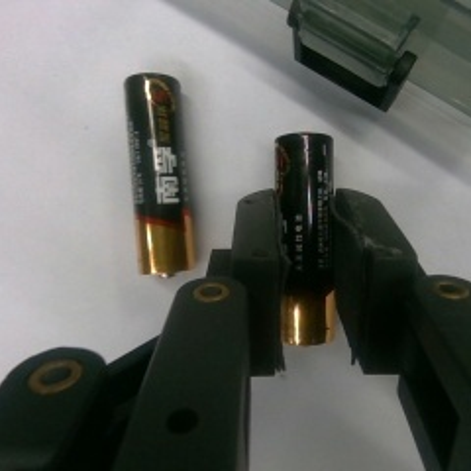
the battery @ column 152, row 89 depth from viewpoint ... 102mm
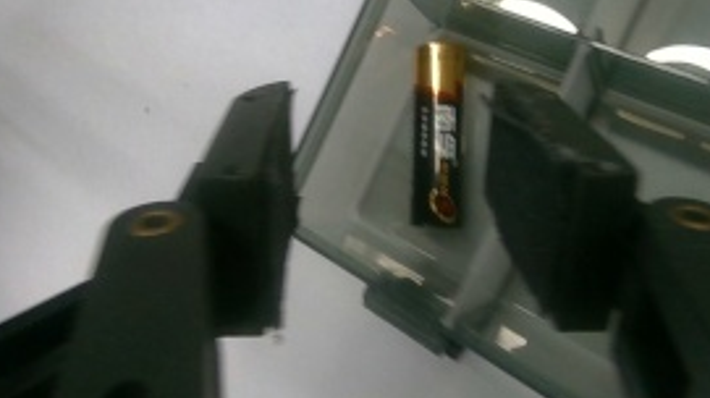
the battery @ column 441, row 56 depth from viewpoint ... 152mm
